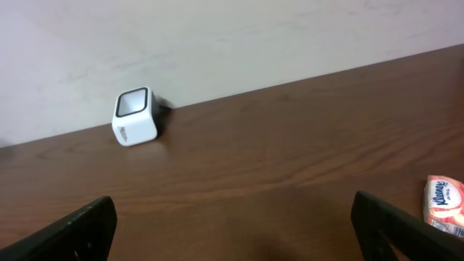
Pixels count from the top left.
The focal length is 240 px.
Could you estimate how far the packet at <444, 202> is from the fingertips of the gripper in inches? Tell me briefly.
About 9.5 inches from the packet at <444, 202>.

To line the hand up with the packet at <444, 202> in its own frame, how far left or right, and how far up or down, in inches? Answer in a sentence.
It's 8.0 inches to the right and 3.3 inches down.

